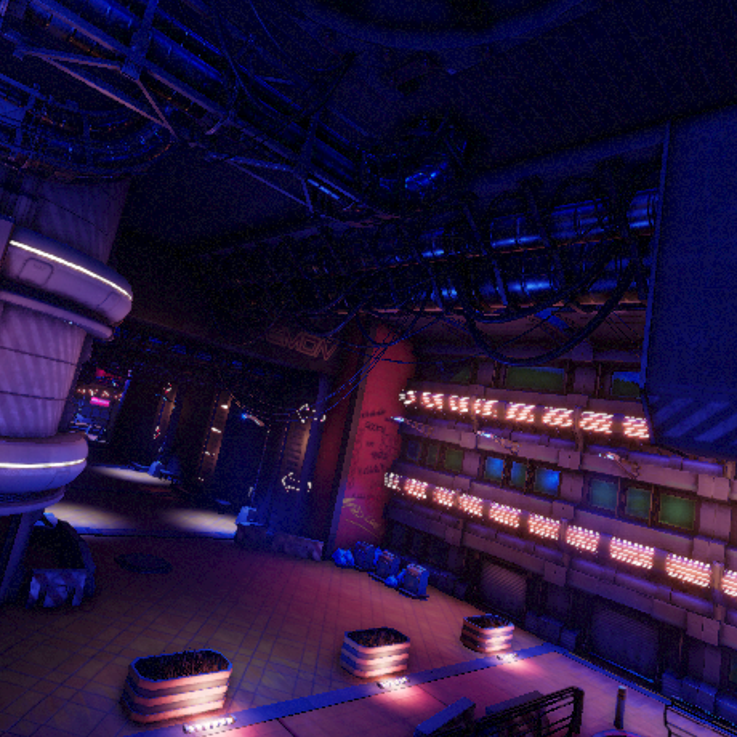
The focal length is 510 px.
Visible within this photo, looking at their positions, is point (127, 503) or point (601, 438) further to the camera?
point (127, 503)

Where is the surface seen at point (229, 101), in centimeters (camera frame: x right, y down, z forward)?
(-178, -343, 618)

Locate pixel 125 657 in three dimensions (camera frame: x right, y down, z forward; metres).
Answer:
(-6.04, 7.09, 12.67)

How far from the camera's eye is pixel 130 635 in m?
13.8

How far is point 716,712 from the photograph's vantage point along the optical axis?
18.7 metres

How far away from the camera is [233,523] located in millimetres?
29565

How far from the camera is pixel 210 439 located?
35.4 metres

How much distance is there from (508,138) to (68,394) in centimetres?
1346

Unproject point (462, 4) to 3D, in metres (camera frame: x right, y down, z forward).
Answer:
(1.09, -4.32, 5.88)

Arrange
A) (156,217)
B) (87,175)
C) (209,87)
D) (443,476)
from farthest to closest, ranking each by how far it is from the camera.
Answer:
(443,476) → (156,217) → (87,175) → (209,87)

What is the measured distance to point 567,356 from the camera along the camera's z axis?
962 inches

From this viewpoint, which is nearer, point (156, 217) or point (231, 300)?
point (156, 217)

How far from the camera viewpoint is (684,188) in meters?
8.53

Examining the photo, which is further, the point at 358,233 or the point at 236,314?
the point at 236,314

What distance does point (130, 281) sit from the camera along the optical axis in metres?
20.4

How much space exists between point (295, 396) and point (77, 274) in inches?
749

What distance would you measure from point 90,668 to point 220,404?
24.5 metres

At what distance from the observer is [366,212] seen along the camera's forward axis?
8476 mm

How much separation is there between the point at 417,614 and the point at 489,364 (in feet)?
40.8

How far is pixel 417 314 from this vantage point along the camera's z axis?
47.8 ft

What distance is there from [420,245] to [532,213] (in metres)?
3.40

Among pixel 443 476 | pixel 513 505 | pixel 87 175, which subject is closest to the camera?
pixel 87 175

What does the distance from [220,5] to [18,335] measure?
8636mm
